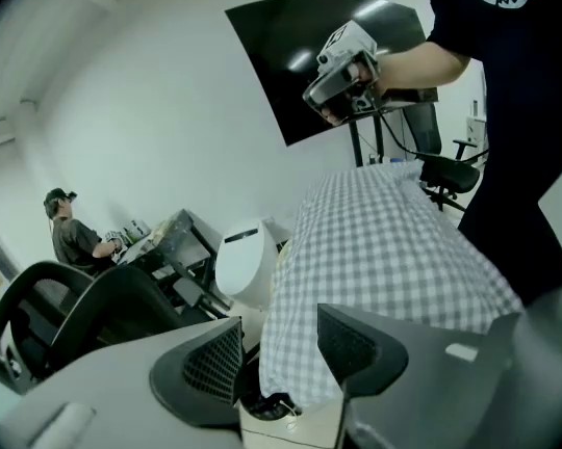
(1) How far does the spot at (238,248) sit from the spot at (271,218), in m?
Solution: About 0.439m, straight-line.
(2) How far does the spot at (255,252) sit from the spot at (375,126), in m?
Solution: About 1.178m, straight-line.
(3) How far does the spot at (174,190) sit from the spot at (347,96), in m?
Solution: About 1.311m, straight-line.
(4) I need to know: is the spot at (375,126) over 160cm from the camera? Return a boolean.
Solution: False
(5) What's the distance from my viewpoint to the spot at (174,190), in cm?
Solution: I'd say 110.8cm.
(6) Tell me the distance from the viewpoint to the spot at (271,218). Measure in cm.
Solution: The spot at (271,218) sits about 140.4cm away.
